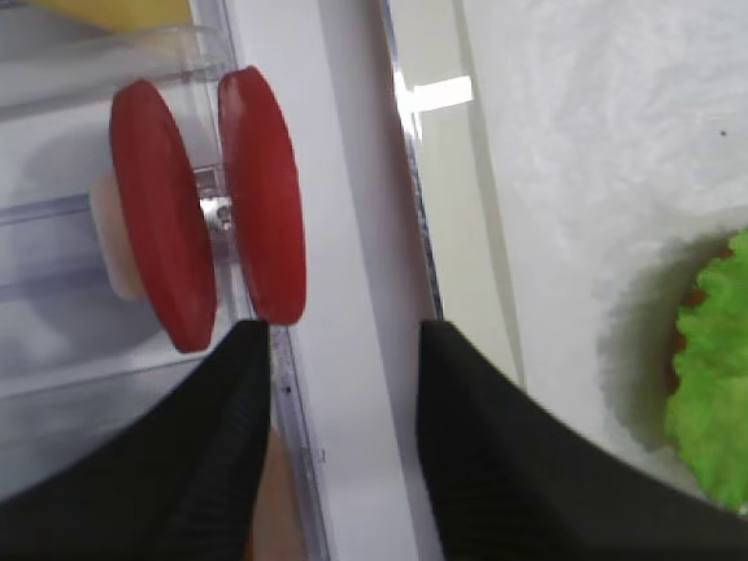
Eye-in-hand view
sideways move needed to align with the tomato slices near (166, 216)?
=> Left: 5.1 centimetres
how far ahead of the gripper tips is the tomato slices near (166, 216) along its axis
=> About 6.8 centimetres
